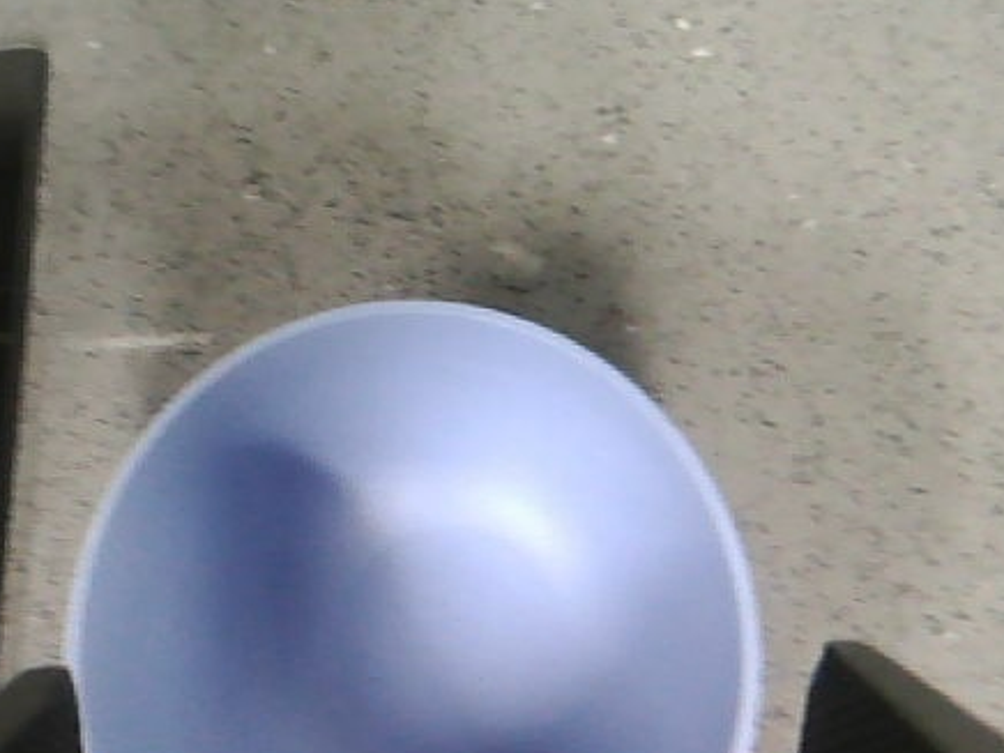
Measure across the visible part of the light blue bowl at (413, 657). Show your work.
Real size ≈ 14.9 cm
Opposite edges: (72, 655), (758, 655)
Size in the image = 758 - 72 = 686 px
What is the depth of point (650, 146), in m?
0.33
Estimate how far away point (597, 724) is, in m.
0.28
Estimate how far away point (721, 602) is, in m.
0.23
